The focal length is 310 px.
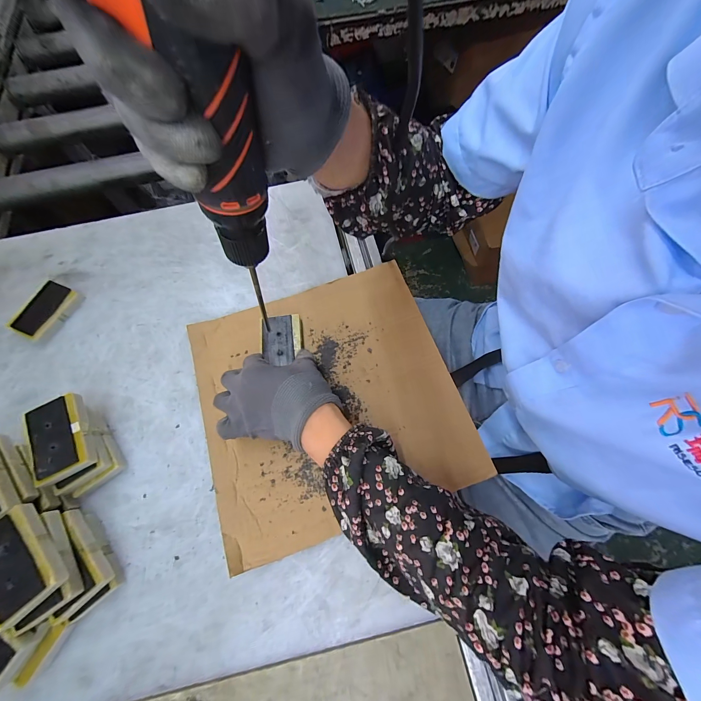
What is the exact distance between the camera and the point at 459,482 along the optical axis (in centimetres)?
32.4

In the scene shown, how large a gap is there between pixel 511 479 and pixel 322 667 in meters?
0.290

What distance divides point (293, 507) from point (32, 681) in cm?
27.7

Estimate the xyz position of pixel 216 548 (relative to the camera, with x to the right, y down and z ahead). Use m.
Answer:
(-0.141, 0.207, 0.322)

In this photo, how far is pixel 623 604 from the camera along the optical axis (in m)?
0.159

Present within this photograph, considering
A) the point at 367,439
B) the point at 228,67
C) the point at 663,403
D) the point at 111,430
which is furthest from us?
the point at 111,430

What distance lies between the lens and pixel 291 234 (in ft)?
1.498

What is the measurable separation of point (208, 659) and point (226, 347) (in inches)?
12.36

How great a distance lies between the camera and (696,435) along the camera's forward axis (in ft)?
0.492

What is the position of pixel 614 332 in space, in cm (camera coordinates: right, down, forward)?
(15.0, -1.0, 17.5)

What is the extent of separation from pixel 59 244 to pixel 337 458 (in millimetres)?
541

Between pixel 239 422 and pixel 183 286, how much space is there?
0.794ft

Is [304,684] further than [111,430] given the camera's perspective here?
No

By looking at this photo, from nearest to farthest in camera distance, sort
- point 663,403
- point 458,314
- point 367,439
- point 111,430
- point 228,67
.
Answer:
1. point 228,67
2. point 663,403
3. point 367,439
4. point 111,430
5. point 458,314

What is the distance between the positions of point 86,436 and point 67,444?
0.016 metres

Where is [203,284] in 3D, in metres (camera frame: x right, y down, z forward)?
(-0.208, -0.094, 0.434)

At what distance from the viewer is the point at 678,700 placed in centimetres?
13.0

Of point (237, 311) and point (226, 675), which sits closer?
point (226, 675)

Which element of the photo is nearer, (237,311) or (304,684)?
(304,684)

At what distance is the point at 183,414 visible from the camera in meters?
0.370

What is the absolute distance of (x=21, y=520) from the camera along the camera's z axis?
27.4 centimetres

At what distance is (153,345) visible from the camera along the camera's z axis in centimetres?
40.3

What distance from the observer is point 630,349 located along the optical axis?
0.566ft
